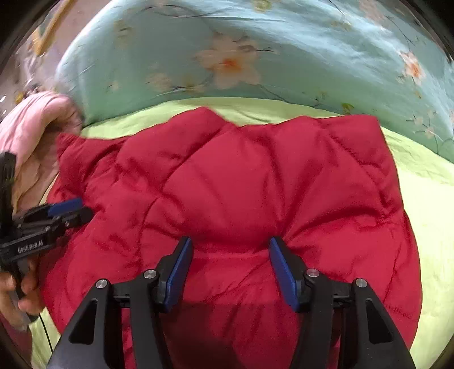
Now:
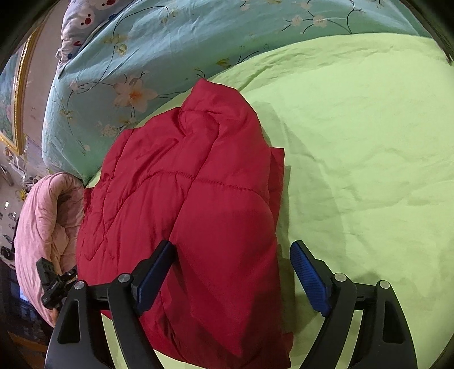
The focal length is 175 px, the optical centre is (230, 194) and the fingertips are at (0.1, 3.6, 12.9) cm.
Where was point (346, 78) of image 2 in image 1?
[430, 200]
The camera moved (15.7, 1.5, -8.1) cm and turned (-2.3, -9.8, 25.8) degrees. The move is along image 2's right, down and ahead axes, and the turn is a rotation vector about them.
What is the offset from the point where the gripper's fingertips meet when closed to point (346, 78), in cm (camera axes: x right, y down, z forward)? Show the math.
In image 1: (430, 200)
Lens distortion: too large to triangulate
Depth by eye ≈ 15.6 cm
Right of the camera ≈ 15.7 cm
Down from the camera ≈ -15.6 cm
From the fingertips = (right, down, depth) - fingertips = (15.7, -15.6, 15.6) - (0.1, 3.6, 12.9) = (15.6, -19.2, 2.7) cm
Between the fingers? no
